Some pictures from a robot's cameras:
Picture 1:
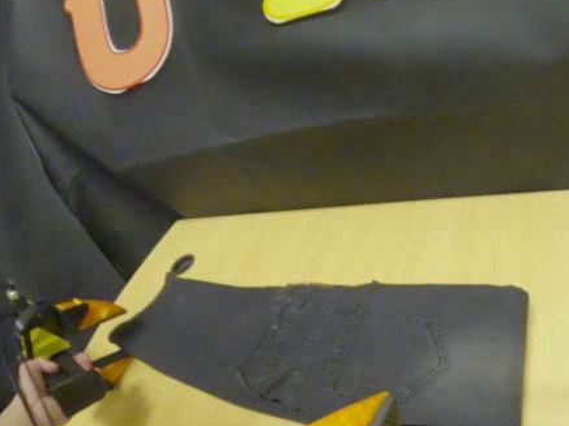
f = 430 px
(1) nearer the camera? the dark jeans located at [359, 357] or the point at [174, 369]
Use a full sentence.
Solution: Of the point at [174, 369] and the dark jeans located at [359, 357], the one nearer the lens is the dark jeans located at [359, 357].
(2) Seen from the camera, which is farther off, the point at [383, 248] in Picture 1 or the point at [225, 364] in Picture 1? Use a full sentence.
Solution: When the point at [383, 248] in Picture 1 and the point at [225, 364] in Picture 1 are compared by camera distance, the farther is the point at [383, 248] in Picture 1.
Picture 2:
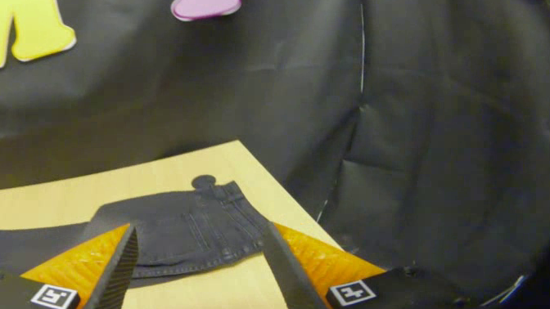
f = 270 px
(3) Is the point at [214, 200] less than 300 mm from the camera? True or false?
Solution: false
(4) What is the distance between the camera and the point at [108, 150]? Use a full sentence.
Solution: The point at [108, 150] lies at roughly 529 mm from the camera.
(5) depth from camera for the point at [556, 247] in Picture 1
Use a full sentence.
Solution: Relative to the camera, the point at [556, 247] in Picture 1 sits at a depth of 424 mm.
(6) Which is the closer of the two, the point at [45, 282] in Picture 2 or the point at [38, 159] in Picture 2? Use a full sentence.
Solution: Checking the point at [45, 282] in Picture 2 against the point at [38, 159] in Picture 2, the one with less depth is the point at [45, 282] in Picture 2.
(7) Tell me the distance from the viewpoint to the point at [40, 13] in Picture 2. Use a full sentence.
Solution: Measured from the camera, the point at [40, 13] in Picture 2 is 298 mm away.
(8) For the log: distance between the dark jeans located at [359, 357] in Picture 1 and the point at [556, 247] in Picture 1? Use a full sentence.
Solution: The distance from the dark jeans located at [359, 357] in Picture 1 to the point at [556, 247] in Picture 1 is 283 mm.
